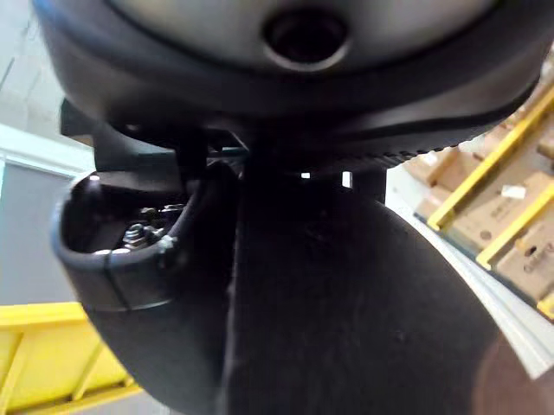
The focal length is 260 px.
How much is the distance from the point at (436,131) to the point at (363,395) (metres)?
0.057m.
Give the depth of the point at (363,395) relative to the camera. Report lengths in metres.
0.046m.
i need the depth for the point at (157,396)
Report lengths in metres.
0.063m.
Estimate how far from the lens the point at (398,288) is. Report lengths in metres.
0.063m.
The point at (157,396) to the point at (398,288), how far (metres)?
0.063m.
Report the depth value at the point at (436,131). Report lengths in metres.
0.061m.
